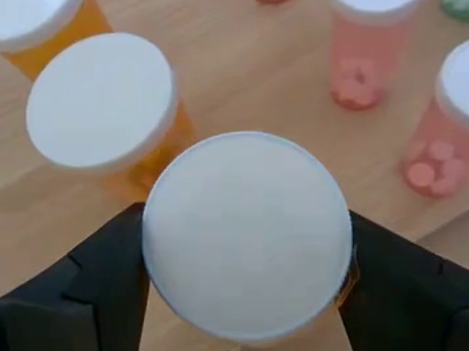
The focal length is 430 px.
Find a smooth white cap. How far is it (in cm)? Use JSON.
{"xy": [103, 98], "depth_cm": 11.9}
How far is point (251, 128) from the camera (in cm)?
18.2
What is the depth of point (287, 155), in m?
0.094
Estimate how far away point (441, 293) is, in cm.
6.3
